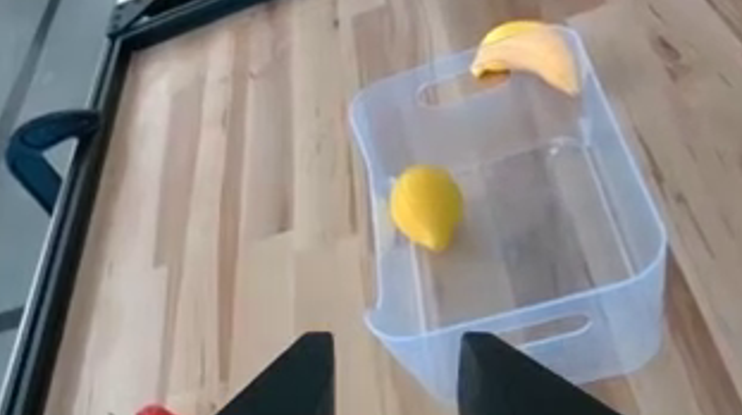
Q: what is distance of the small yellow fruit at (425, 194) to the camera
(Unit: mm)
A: Roughly 473 mm.
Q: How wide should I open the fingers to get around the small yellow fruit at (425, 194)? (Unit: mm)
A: Roughly 44 mm.
